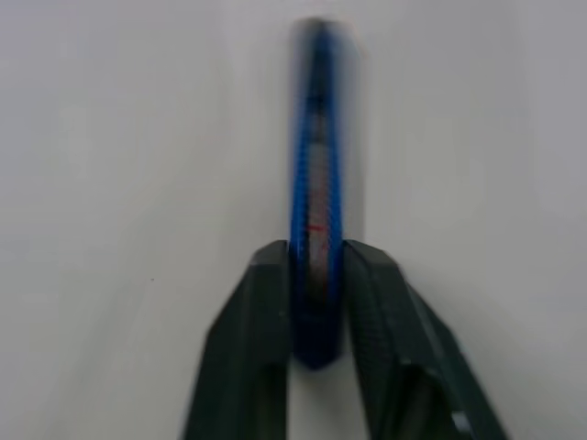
(1) Tell me which of the blue cutter at (316, 183) and the spot at pixel (225, 313) sits nearer to the lens.
[A] the spot at pixel (225, 313)
[B] the blue cutter at (316, 183)
Solution: [A]
(2) I'm trying to figure out if the spot at pixel (316, 326) or the spot at pixel (375, 114) is closer to the camera. Which?
[A] the spot at pixel (316, 326)
[B] the spot at pixel (375, 114)
Solution: [A]
(3) Which one is more in the foreground, the spot at pixel (359, 275) or the spot at pixel (386, 236)?
[A] the spot at pixel (359, 275)
[B] the spot at pixel (386, 236)
Solution: [A]
(4) What is the depth value of the spot at pixel (368, 274)?
[A] 154 mm
[B] 75 mm
Solution: [B]
(5) Find the depth of the spot at pixel (303, 217).
[A] 94 mm
[B] 140 mm
Solution: [A]
